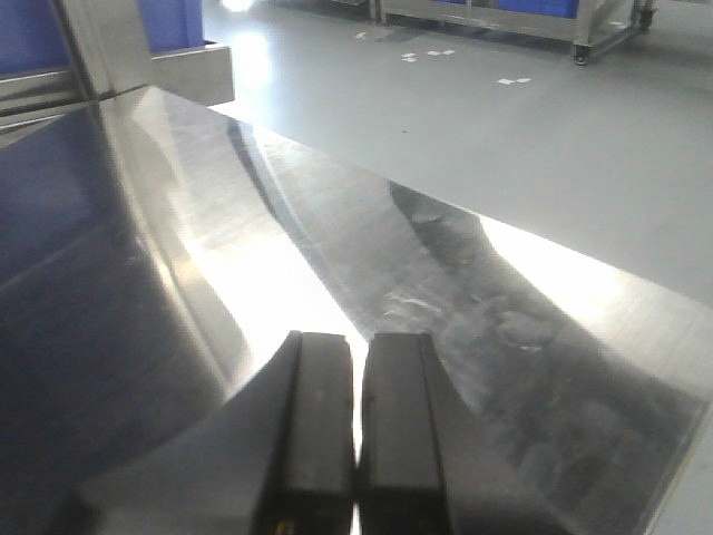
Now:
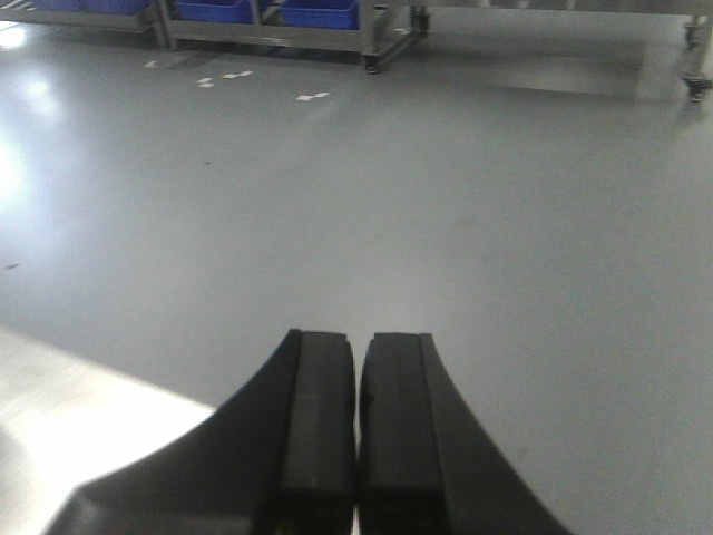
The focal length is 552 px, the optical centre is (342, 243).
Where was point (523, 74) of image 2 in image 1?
out of view
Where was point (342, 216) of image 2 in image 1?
[529, 201]
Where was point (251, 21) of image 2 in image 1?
[463, 1]
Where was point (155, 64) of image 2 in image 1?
[364, 35]
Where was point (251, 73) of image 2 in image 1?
[454, 52]
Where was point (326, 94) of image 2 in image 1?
[528, 80]
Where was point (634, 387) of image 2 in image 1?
out of view
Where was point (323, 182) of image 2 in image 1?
[514, 165]
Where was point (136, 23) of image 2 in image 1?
out of view
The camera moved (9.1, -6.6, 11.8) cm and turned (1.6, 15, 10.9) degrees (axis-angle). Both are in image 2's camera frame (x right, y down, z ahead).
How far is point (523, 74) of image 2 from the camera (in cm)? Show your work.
In image 1: out of view, so can't triangulate
Depth by eye ≈ 261.3 cm
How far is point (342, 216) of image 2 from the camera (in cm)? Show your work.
In image 1: (529, 201)
Lens distortion: small
Without the rotation = (529, 201) rotated by (-1.6, -15, -10.9) degrees = (369, 199)
Disparity in x = 369 - 342 = 27 px
Pixels from centre = 369 - 342 = 27 px
Depth = (focal length * move right - pixels from centre * move ahead) / disparity = (552 * 9.1 - 27 * 11.8) / 27 = (5023.2 - 318.6) / 27 = 4704.6 / 27 = 174.2 cm
